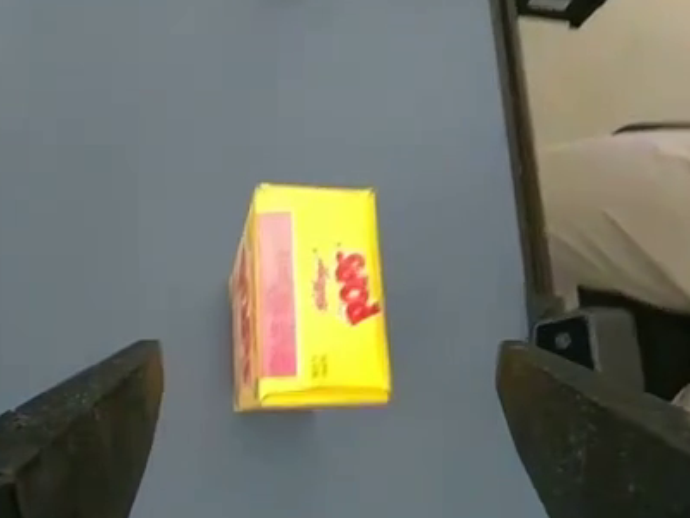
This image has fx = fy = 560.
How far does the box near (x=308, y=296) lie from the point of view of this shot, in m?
0.170 meters
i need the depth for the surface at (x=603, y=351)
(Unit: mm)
280 millimeters
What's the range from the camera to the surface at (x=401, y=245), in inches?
12.8 inches
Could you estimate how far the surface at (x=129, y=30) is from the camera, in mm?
322 millimeters
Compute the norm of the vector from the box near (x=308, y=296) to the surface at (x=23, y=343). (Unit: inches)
6.7 inches
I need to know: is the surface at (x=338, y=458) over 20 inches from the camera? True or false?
false
